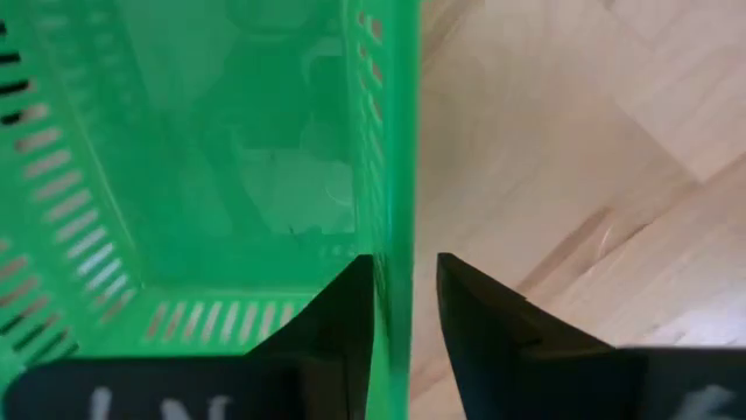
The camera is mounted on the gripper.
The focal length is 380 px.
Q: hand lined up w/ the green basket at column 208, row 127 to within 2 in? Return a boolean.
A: false
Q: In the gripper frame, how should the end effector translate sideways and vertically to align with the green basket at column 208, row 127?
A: left by 2.5 in, then up by 1.5 in
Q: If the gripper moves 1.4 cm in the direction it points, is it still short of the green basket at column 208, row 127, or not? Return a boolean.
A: true
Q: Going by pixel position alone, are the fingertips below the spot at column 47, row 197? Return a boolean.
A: true
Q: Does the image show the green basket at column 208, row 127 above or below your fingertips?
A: above
